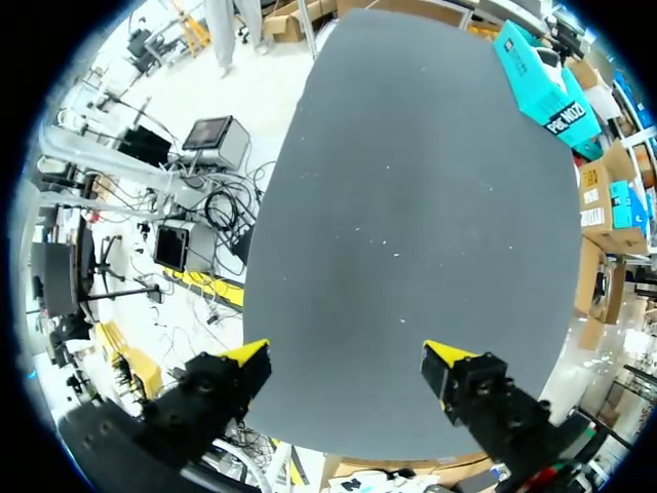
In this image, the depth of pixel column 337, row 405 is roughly 308 mm.
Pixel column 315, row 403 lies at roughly 311 mm from the camera.
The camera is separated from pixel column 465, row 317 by 294 mm.
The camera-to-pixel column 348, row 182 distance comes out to 303 mm.
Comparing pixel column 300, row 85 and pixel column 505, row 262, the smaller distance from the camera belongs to pixel column 505, row 262.
